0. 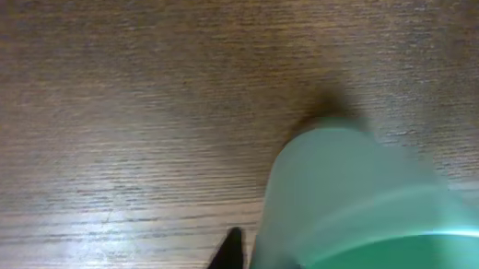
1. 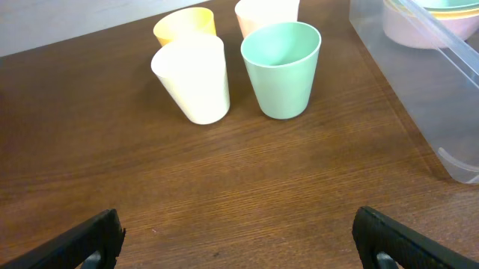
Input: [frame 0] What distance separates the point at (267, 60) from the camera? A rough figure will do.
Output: roughly 13 cm
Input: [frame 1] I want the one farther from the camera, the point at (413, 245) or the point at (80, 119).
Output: the point at (80, 119)
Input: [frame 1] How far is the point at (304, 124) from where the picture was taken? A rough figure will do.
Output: roughly 27 cm
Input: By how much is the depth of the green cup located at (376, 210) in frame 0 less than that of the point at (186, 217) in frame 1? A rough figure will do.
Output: 10 cm
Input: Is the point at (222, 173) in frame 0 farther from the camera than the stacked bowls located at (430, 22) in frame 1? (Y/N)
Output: N
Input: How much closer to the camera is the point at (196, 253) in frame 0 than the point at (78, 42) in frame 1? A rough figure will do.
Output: 36 cm
